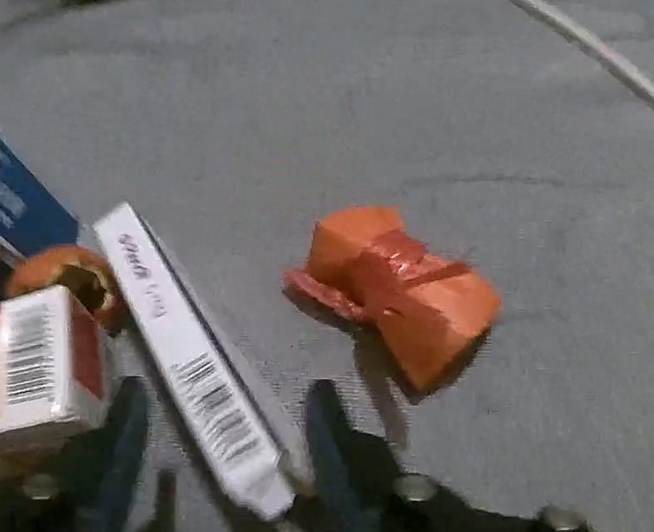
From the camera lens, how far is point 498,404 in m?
0.162

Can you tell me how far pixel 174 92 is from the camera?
0.894ft

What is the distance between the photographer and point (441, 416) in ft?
0.531

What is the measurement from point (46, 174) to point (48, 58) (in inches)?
5.81

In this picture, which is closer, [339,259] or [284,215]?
[339,259]

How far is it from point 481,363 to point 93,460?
0.132m

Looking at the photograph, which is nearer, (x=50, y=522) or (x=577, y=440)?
(x=50, y=522)

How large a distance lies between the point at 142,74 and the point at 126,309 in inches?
6.85

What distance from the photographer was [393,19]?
0.973 ft

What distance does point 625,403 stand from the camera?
0.156 metres

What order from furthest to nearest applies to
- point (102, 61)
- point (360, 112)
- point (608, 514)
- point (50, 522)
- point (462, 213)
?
point (102, 61), point (360, 112), point (462, 213), point (608, 514), point (50, 522)

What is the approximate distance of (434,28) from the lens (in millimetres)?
288

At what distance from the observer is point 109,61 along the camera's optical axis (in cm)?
30.5

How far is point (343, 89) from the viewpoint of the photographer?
10.17 inches

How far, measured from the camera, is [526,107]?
0.791 feet

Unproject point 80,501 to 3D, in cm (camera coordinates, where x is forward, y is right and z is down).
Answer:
(7.0, -3.9, 3.9)

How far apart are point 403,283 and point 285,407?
0.057 m

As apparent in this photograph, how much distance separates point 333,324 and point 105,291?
0.085 meters

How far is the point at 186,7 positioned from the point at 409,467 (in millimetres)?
341

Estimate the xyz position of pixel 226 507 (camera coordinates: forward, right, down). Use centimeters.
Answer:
(14.9, -2.9, 7.8)

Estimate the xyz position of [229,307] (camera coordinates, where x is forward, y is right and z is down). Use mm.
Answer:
(191, -37, 16)

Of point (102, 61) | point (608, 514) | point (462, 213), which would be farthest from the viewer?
point (102, 61)

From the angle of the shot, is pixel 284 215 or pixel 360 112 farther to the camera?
pixel 360 112
